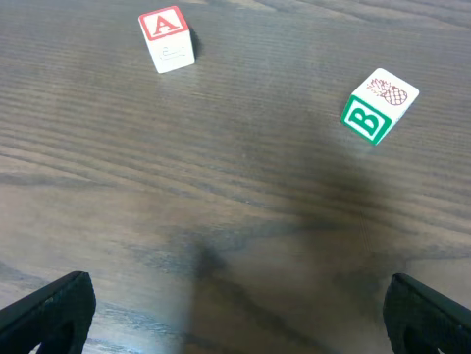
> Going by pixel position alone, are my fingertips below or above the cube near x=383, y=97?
below
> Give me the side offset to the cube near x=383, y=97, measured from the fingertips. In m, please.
right 0.090 m
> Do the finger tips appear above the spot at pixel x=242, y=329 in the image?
yes
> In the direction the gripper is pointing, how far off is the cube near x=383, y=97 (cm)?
12.3 cm
